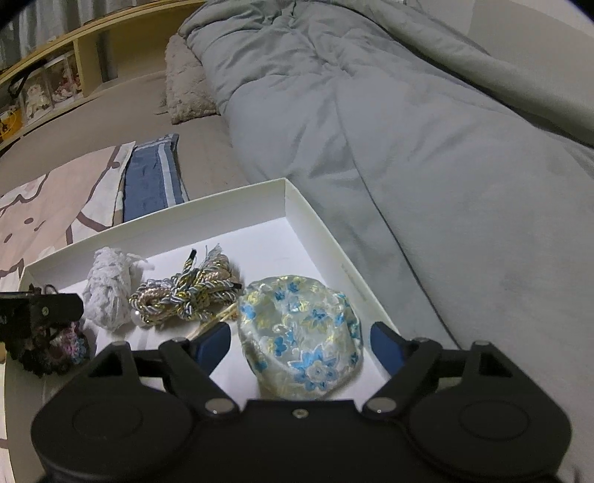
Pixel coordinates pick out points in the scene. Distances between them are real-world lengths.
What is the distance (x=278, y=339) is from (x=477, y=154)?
19.4cm

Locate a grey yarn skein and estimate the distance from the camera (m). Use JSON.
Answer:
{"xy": [108, 294], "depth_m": 0.184}

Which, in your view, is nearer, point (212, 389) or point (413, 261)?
point (212, 389)

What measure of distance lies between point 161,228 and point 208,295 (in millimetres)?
100

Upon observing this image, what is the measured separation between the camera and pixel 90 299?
0.579 ft

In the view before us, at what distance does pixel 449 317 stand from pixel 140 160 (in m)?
0.46

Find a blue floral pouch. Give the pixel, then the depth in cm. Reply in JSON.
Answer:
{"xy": [301, 334], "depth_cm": 18.2}

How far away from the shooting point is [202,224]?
0.866ft

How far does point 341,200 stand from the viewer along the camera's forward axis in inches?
9.07

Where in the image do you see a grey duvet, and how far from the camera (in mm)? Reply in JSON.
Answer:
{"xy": [408, 130], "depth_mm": 200}

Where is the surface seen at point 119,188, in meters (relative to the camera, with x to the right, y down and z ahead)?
(-0.260, -0.097, 0.319)

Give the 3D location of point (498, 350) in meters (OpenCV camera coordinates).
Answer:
(0.066, 0.032, 0.073)

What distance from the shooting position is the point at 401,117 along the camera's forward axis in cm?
21.0

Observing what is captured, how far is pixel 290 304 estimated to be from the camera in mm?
195

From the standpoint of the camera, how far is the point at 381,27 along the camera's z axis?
16.01 inches

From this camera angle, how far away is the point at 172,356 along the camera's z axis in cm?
7.6

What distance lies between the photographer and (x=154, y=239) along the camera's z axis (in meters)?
0.25

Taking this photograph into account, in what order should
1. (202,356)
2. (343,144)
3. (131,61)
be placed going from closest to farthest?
(202,356) → (343,144) → (131,61)

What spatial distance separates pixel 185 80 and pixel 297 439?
0.70m

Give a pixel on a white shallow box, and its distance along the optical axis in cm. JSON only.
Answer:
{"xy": [297, 208], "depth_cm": 26.5}

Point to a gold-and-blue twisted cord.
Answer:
(186, 297)

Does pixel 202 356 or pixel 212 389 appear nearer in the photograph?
pixel 212 389
